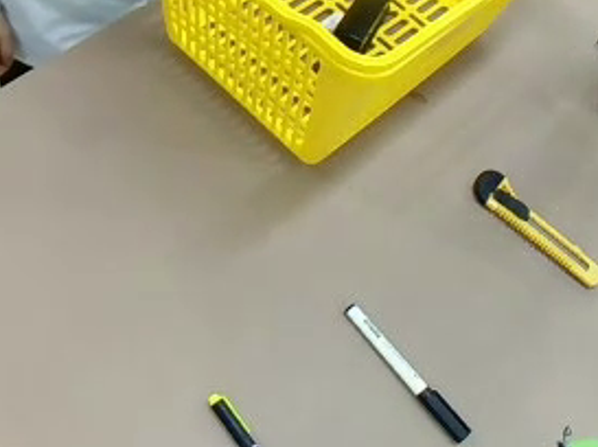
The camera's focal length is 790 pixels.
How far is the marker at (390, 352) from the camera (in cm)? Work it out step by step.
Actual span ~ 13.7 cm
Endpoints: (349, 305), (464, 437)
Span in the image = sqrt((464 - 349)**2 + (437 - 305)**2) = 175 px
Depth = focal length * actual span / span in the image = 790 * 13.7 / 175 = 61.8 cm
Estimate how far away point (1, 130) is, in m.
0.64
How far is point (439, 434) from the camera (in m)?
0.59
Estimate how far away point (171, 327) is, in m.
0.59
